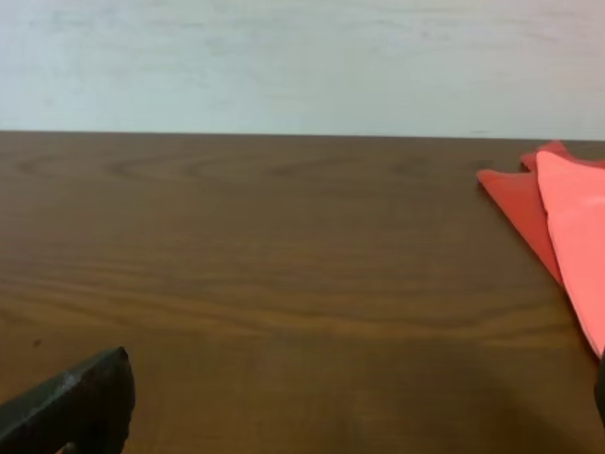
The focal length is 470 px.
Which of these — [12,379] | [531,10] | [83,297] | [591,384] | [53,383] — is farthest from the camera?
[531,10]

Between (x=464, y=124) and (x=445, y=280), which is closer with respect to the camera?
(x=445, y=280)

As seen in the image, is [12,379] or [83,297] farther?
[83,297]

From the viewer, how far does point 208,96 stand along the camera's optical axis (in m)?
0.628

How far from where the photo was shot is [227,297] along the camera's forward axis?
36.5 cm

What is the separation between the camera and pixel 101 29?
60.9 cm

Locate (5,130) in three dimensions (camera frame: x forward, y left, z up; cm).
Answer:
(69.9, 40.7, 13.5)

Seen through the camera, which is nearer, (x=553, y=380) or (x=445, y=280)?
(x=553, y=380)

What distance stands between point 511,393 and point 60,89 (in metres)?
0.658

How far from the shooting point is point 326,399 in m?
0.281

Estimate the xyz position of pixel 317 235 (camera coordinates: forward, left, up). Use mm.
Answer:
(424, -15, -7)

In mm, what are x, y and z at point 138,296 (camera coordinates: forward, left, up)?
(375, 122, -52)

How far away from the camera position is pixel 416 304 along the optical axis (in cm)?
34.0

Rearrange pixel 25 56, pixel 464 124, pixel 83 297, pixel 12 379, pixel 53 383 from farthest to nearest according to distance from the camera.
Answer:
pixel 25 56 → pixel 464 124 → pixel 83 297 → pixel 12 379 → pixel 53 383

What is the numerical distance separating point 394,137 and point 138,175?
12.07 inches

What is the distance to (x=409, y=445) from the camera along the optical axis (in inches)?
9.88

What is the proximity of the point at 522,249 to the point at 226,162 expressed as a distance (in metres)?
0.343

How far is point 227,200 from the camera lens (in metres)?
0.487

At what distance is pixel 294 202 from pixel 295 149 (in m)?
0.131

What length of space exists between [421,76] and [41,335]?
1.519 feet

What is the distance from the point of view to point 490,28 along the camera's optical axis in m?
0.513

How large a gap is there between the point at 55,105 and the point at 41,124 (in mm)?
41

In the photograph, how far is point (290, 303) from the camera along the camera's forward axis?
0.353m
